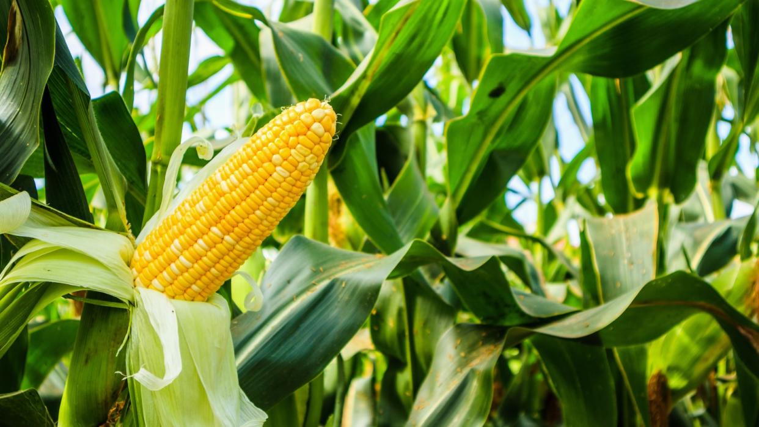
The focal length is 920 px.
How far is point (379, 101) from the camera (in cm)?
82.3
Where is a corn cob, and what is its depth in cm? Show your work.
Location: (236, 206)
Edge pixels: (154, 288), (332, 109)
Span in the image = √((332 − 154)² + (288 − 109)²) = 252 px
True span ≈ 16.2 cm
Distance from the camera = focal length × true span / span in the image = 920 × 16.2 / 252 = 59.1 cm
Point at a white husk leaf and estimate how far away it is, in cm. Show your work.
Location: (165, 333)
Edge pixels: (151, 289), (161, 388)
Span in the image = √((161 − 151)² + (388 − 289)²) = 100 px
True span ≈ 6.3 cm
Distance from the camera = focal length × true span / span in the image = 920 × 6.3 / 100 = 58.0 cm
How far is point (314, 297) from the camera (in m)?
0.74
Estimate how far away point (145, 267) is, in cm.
60.2
